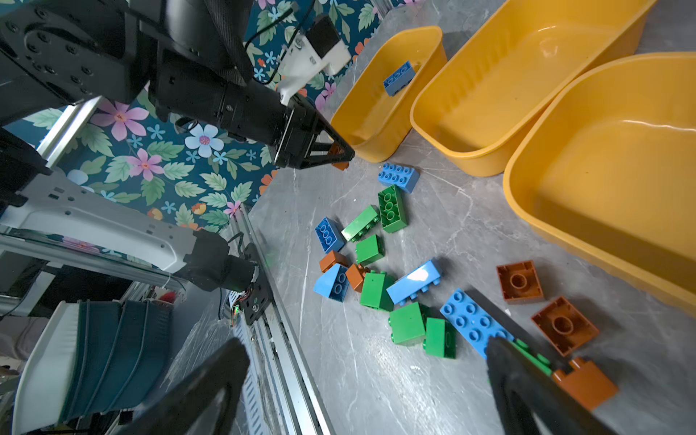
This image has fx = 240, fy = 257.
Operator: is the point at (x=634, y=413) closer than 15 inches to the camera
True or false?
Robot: true
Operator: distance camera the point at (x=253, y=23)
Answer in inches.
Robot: 24.7 inches
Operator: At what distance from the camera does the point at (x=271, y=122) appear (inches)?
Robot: 10.1 inches
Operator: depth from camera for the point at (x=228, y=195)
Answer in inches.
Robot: 29.6 inches
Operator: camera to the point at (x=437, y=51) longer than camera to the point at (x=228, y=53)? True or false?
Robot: true
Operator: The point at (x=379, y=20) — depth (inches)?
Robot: 31.2 inches
